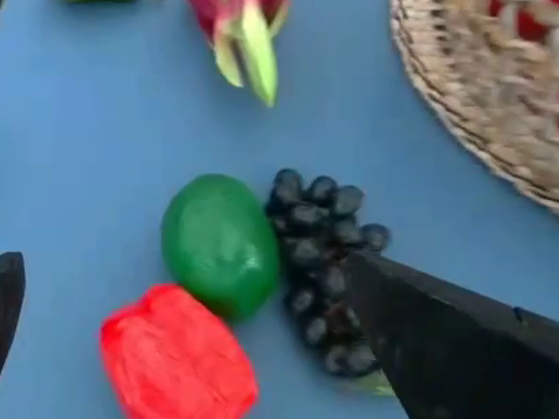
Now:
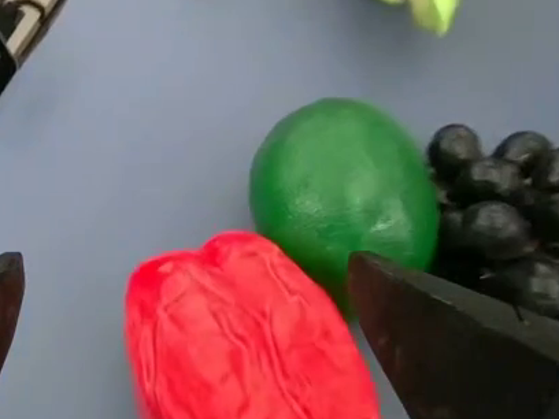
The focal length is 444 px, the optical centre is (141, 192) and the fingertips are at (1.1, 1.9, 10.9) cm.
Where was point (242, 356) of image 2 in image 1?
[178, 370]
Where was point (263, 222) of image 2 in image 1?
[176, 273]
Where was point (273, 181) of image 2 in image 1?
[178, 245]
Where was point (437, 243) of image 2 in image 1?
[282, 258]
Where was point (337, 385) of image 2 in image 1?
[233, 372]
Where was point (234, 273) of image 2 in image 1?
[164, 318]
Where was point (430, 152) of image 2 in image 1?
[272, 194]
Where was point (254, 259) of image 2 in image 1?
[174, 306]
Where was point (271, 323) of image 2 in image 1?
[190, 345]
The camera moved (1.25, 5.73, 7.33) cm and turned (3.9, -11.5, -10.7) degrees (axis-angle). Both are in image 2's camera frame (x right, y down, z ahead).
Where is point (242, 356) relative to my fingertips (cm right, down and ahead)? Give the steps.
In image 1: (178, 370)
Lens distortion: small
Corrected for the turn = (178, 370) rotated by (-3.9, 11.5, 10.7) degrees = (233, 425)
Shift in y = 425 − 356 = 69 px
Pixels from centre = 425 − 192 = 233 px
Depth = (focal length × move down − pixels from centre × move ahead) ÷ shift = (444 × 5.73 − 233 × 7.33) ÷ 69 = (2544.12 − 1707.89) ÷ 69 = 836.23 ÷ 69 = 12.1 cm
Right of the camera = (x − centre x) × depth ÷ focal length = (242 − 141) × 12.1 ÷ 444 = 2.8 cm
Down from the camera = (y − centre y) × depth ÷ focal length = (356 − 192) × 12.1 ÷ 444 = 4.5 cm
Offset = (right, down, depth) − fingertips = (2.8, 4.5, 12.1) − (1.1, 1.9, 10.9) = (1.7, 2.6, 1.2) cm
Is that point where the fingertips would close? no
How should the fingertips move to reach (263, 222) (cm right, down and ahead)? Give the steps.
In image 1: (176, 273)
Lens distortion: small
Corrected for the turn = (176, 273) rotated by (-3.9, 11.5, 10.7) degrees = (249, 322)
Shift in y = 322 − 222 = 100 px
Pixels from centre = 322 − 192 = 130 px
Depth = (focal length × move down − pixels from centre × move ahead) ÷ shift = (444 × 5.73 − 130 × 7.33) ÷ 100 = (2544.12 − 952.9) ÷ 100 = 1591.22 ÷ 100 = 15.9 cm
Right of the camera = (x − centre x) × depth ÷ focal length = (263 − 141) × 15.9 ÷ 444 = 4.4 cm
Down from the camera = (y − centre y) × depth ÷ focal length = (222 − 192) × 15.9 ÷ 444 = 1.1 cm
Offset = (right, down, depth) − fingertips = (4.4, 1.1, 15.9) − (1.1, 1.9, 10.9) = (3.3, -0.8, 5.0) cm
Is that point where the fingertips would close? no
